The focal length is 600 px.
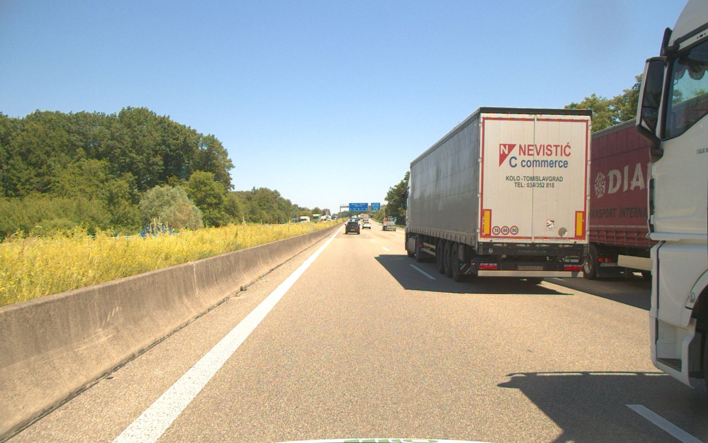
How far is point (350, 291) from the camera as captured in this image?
14226mm

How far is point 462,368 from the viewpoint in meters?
6.66

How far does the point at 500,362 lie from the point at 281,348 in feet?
9.01

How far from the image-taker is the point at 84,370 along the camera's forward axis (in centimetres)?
557

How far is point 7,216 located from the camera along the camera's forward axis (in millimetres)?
79366

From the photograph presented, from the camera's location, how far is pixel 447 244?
17.7 meters

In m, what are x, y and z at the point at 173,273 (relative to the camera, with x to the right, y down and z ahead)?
(-2.79, 0.80, 8.91)

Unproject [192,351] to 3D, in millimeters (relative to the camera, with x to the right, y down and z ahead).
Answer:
(-2062, 1566, 7349)

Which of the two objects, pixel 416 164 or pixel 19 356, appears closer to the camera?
pixel 19 356

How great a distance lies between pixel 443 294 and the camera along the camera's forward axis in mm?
13810

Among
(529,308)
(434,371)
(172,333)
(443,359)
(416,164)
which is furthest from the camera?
(416,164)

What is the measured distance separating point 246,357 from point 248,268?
875 cm

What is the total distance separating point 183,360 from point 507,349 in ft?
13.3

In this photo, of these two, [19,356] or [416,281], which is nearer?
[19,356]

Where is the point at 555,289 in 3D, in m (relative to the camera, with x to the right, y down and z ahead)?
(4.94, 1.73, 15.06)

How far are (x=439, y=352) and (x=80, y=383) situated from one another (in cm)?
413

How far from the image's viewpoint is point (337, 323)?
31.3 ft

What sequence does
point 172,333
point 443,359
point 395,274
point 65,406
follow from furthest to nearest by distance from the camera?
point 395,274, point 172,333, point 443,359, point 65,406

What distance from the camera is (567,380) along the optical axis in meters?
6.16

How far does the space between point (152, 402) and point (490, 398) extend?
10.0 ft

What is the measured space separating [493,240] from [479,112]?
297cm

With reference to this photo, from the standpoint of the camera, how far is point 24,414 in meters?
4.42
